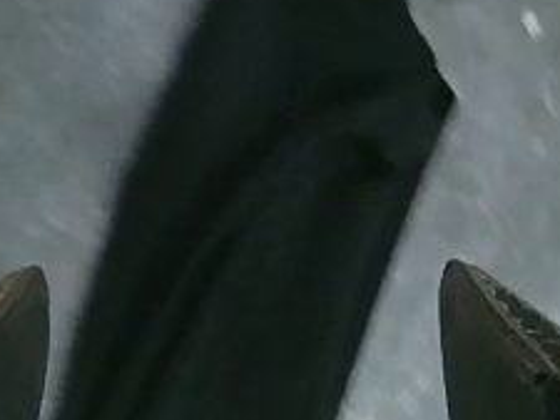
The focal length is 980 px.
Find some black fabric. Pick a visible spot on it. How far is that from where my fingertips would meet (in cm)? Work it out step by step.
Where the fingertips would meet: pixel (241, 287), depth ≈ 14.9 cm
Black fabric: pixel (284, 147), depth ≈ 33.2 cm
Ahead = object depth - fingertip depth = 33.2 - 14.9 = 18.3 cm
Right of the fingertips ≈ 1.3 cm
Down from the fingertips ≈ -2.5 cm
Straight-line distance = sqrt(ahead^2 + right^2 + down^2) = sqrt(18.3^2 + 1.3^2 + (-2.5)^2) = 18.5 cm
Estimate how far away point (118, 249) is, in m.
0.308
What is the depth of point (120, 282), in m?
0.305
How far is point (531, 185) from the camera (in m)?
0.374
